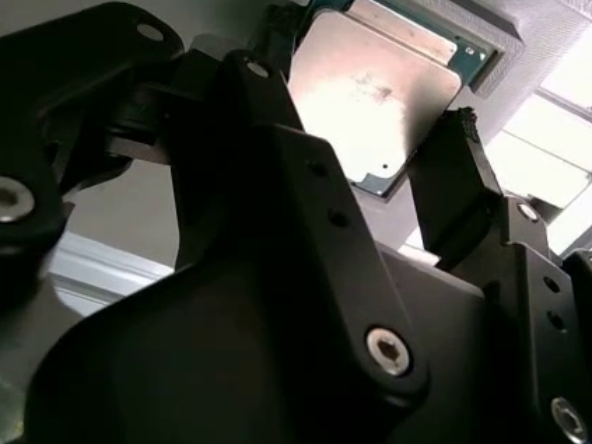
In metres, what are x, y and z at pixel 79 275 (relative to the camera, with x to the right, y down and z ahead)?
(-0.087, 0.021, 0.229)

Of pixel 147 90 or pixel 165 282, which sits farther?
pixel 147 90

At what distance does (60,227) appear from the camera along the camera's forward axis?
0.217ft

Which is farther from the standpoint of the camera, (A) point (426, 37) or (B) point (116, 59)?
(A) point (426, 37)

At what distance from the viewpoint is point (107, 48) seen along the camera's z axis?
9.6 centimetres

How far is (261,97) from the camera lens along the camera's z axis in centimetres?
10.4

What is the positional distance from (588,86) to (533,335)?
0.351 feet

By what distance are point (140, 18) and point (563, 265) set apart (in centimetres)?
10.3

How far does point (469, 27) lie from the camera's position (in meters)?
0.13

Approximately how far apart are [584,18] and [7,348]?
0.14 metres

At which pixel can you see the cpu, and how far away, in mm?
[372,100], 148 mm

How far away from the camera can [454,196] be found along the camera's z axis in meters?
0.14

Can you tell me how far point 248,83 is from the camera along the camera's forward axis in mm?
106

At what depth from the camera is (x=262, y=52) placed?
0.411 feet

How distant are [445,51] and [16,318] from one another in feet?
0.37

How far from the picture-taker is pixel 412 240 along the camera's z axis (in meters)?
0.20

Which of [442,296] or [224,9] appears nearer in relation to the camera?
[442,296]

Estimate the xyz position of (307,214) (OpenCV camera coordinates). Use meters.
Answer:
(0.002, -0.001, 0.080)
